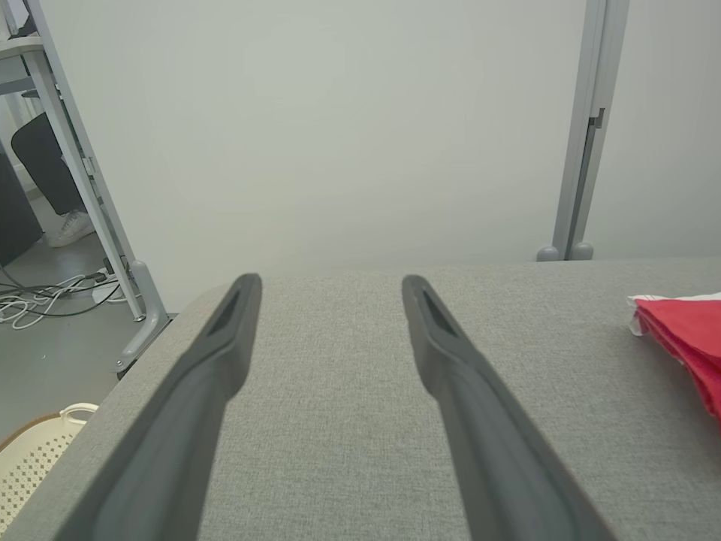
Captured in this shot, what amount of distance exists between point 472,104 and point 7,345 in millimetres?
1447

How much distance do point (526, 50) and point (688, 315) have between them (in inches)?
19.85

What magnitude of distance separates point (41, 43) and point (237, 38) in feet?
1.44

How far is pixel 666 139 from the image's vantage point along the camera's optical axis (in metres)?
0.64

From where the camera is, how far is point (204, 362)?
2.84 inches

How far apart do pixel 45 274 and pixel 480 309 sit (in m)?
1.75

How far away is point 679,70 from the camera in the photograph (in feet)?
1.93

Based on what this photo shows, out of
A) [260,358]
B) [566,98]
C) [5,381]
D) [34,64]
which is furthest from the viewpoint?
[5,381]

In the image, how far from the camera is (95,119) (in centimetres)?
72.1

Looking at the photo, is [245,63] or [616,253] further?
[616,253]

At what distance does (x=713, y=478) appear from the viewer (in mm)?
224

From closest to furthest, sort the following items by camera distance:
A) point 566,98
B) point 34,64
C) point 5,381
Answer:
1. point 566,98
2. point 34,64
3. point 5,381

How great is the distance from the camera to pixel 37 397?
861 millimetres

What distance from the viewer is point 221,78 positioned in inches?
25.85

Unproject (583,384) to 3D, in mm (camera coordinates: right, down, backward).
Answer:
(175, 89, -294)

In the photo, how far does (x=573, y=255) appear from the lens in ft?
2.52

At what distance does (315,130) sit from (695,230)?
0.76 metres

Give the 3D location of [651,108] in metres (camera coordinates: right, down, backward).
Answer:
(0.499, -0.277, -0.621)

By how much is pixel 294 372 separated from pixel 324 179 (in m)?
0.48

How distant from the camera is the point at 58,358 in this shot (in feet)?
3.19

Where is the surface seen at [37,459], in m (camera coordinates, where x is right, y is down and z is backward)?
(-0.547, 0.323, -0.584)

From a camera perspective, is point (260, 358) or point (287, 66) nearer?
point (260, 358)

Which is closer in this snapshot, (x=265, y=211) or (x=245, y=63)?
(x=245, y=63)
